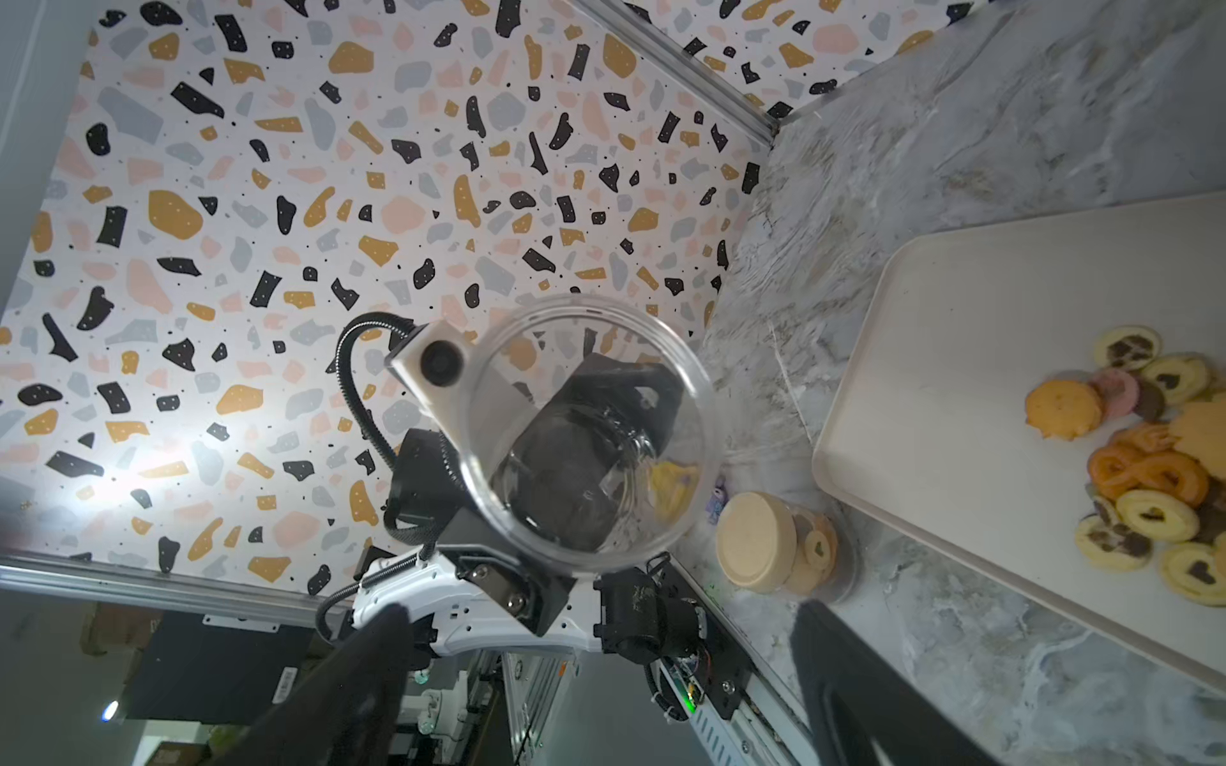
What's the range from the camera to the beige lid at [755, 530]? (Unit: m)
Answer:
0.39m or so.
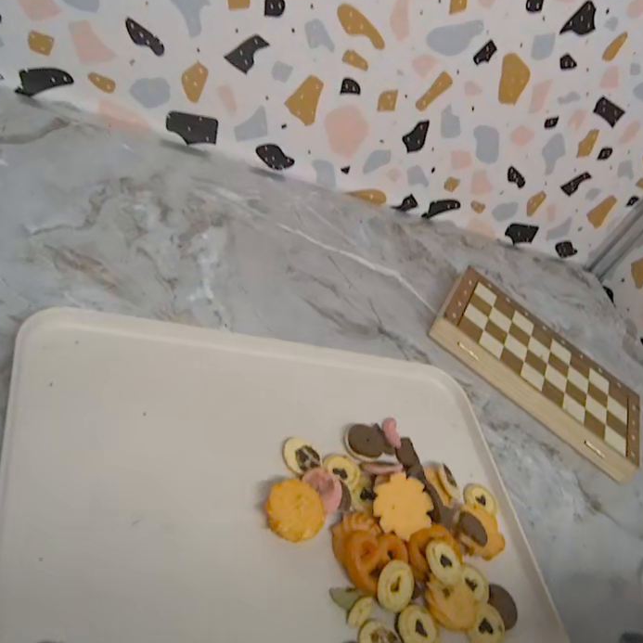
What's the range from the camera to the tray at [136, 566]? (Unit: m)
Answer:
0.35m or so.
